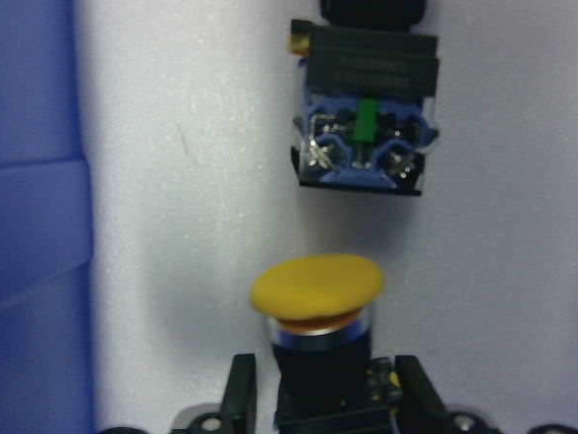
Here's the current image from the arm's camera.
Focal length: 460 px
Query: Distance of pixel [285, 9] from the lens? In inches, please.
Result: 5.4
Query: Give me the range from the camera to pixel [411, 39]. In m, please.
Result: 0.109
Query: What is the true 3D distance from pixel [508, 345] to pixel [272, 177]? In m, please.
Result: 0.098
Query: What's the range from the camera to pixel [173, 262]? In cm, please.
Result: 15.2
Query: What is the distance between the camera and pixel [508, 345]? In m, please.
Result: 0.154
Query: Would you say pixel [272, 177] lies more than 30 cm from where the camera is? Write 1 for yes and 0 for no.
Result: 0
